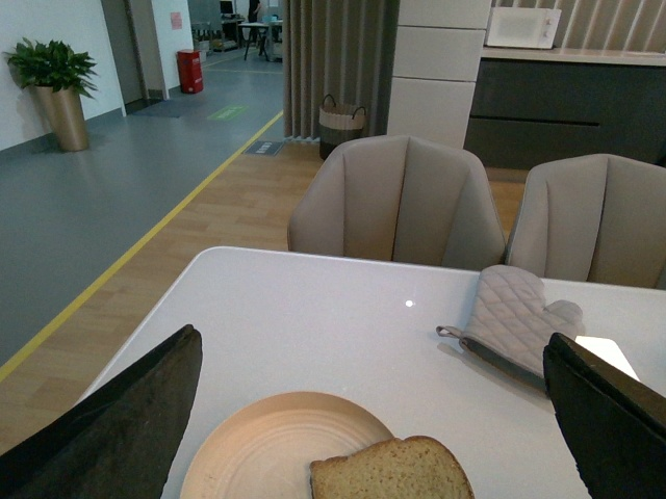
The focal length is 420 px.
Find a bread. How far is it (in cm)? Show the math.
Location: (394, 471)
Endpoints: (310, 467), (461, 467)
Span in pixels = 461 - 310 = 151 px
Physical span ≈ 14.7 cm
Distance from the camera = focal length × physical span / span in pixels = 420 × 14.7 / 151 = 40.9 cm
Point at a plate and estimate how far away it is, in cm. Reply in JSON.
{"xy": [261, 442], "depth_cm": 45.7}
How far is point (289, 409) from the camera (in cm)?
48.5
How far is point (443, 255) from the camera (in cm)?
91.2
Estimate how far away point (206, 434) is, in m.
0.468
